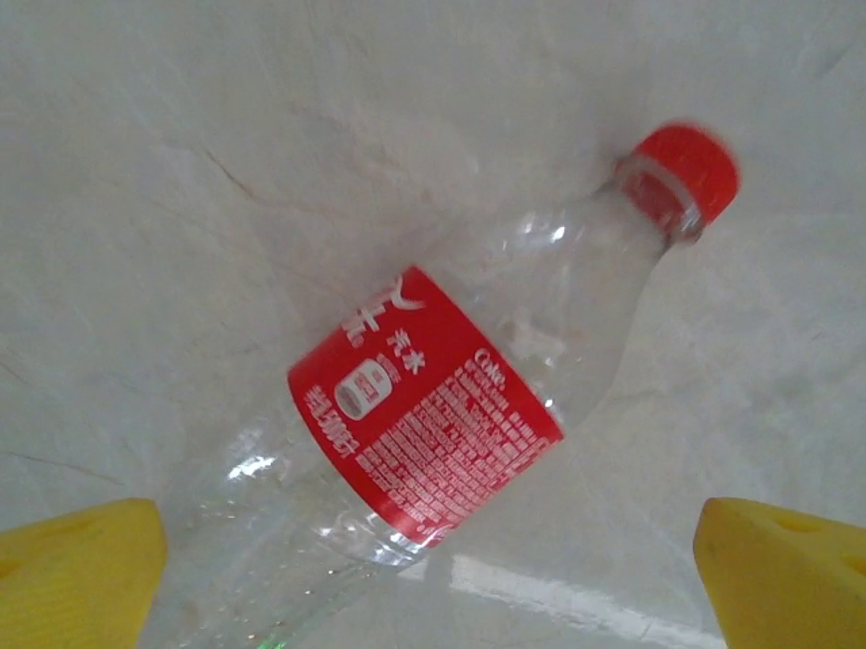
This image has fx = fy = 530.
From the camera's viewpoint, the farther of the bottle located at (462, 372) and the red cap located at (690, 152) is the red cap.
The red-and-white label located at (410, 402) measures 1.7 inches across.
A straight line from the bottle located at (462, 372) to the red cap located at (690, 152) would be 3.4 inches long.
